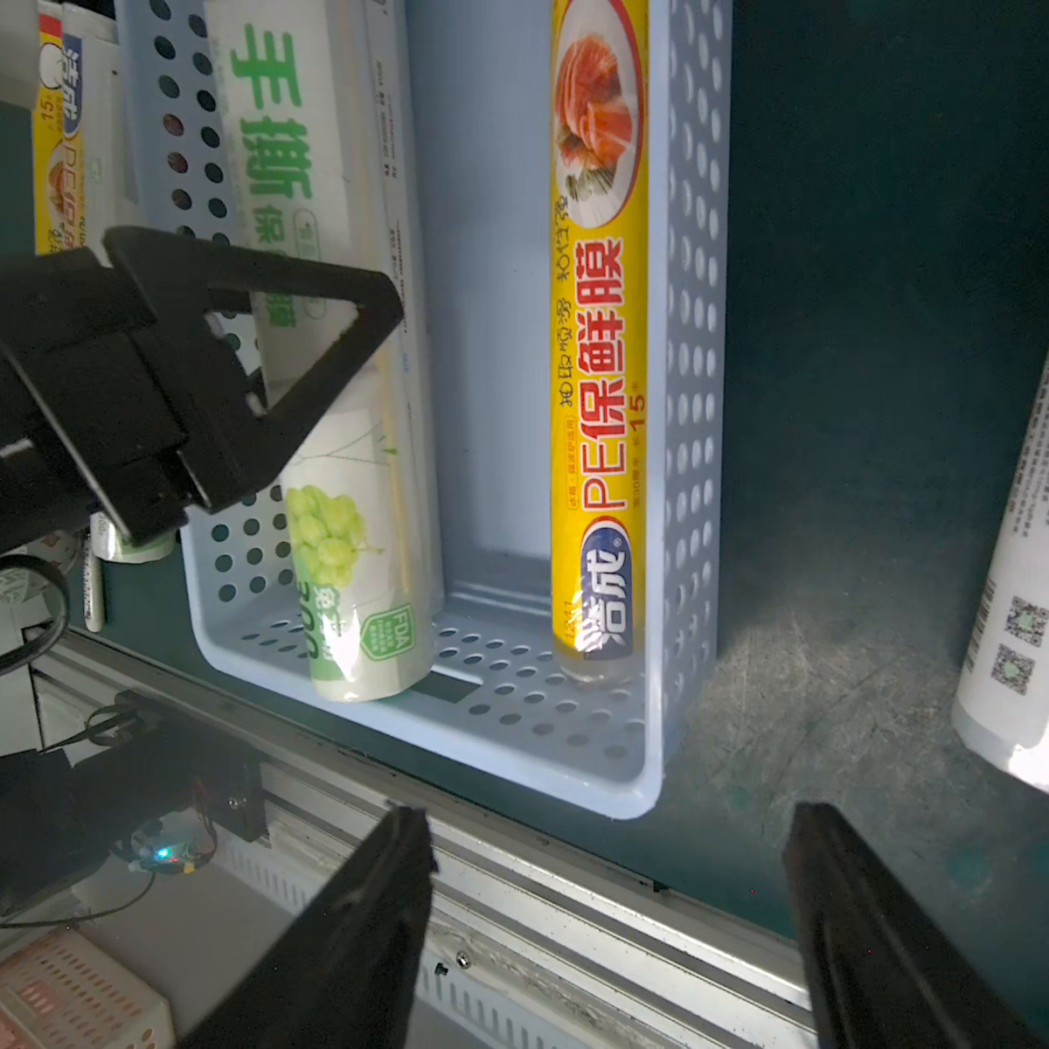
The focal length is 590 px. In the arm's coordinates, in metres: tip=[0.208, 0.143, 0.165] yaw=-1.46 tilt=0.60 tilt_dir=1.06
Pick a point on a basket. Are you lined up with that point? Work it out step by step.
Basket: at (575, 740)
Where the gripper would land if it went straight down: (788, 606)
Gap right in the picture ≈ -0.056 m
Gap up in the picture ≈ -0.036 m
Picture right, in the arm's axes = (cos(yaw), sin(yaw)) = (cos(-1.46), sin(-1.46)) = (0.111, -0.994)
Picture up, in the arm's axes = (-sin(yaw), cos(yaw)) = (0.994, 0.111)
Move = gap right · picture right + gap up · picture up = -0.056 · (0.111, -0.994) + (-0.036) · (0.994, 0.111) = (-0.042, 0.052) m
Goal = tip + move = (0.208, 0.143) + (-0.042, 0.052) = (0.166, 0.195) m
Length of the move = √((-0.042)² + 0.052²) = 0.067 m
Lined up (within 0.02 m)? 0.067 ≥ 0.02, so no
